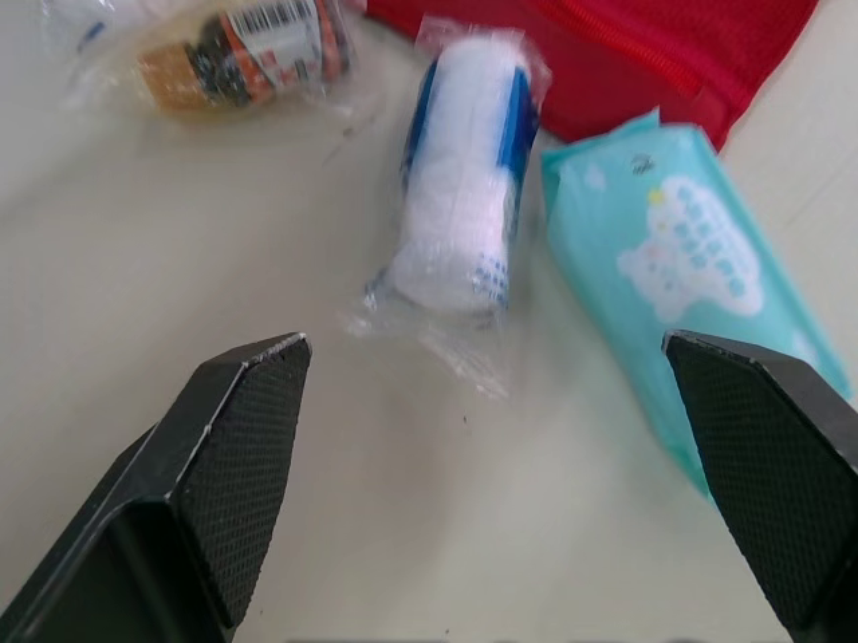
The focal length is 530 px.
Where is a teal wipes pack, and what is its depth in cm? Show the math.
Pixel: (711, 268)
Opposite edges: (605, 337), (765, 240)
Size in the image = sqrt((765 - 605)^2 + (337 - 240)^2) = 187 px
Real size: about 5.0 cm
Distance from the camera = focal length * real size / size in the image = 530 * 5.0 / 187 = 14.2 cm
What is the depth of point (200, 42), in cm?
16.5
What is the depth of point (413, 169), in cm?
15.0
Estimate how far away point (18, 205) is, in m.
0.154
